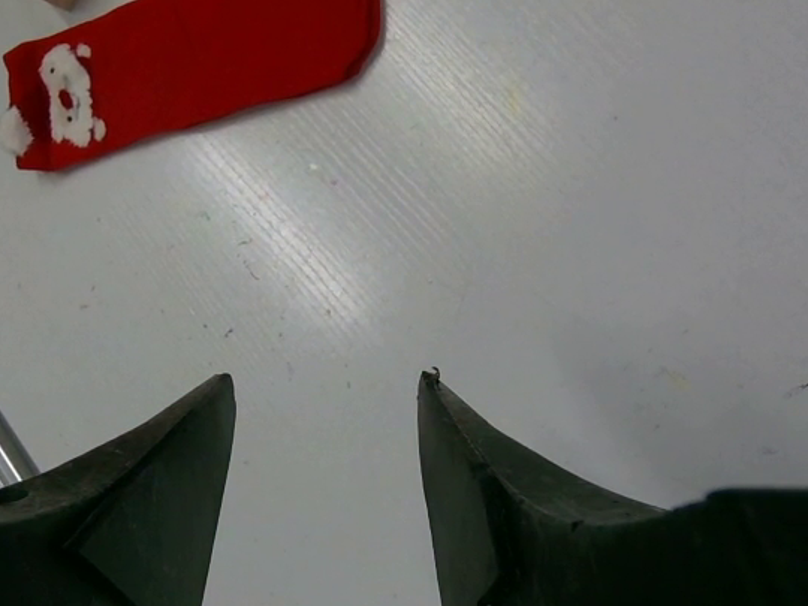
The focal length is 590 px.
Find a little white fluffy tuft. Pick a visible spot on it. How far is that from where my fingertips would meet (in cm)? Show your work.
Where the fingertips would meet: pixel (323, 390), depth ~ 14.9 cm
Little white fluffy tuft: pixel (14, 136), depth ~ 35.8 cm
Ahead = object depth - fingertip depth = 35.8 - 14.9 = 20.9 cm
Right of the fingertips ~ -19.7 cm
Down from the fingertips ~ -12.9 cm
Distance = sqrt(ahead**2 + right**2 + down**2) = sqrt(20.9**2 + (-19.7)**2 + (-12.9)**2) = 31.5 cm
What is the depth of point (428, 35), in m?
0.28
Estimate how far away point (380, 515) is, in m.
0.31
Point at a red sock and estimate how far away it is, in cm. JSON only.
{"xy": [228, 42], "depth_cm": 31.6}
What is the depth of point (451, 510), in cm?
10.0
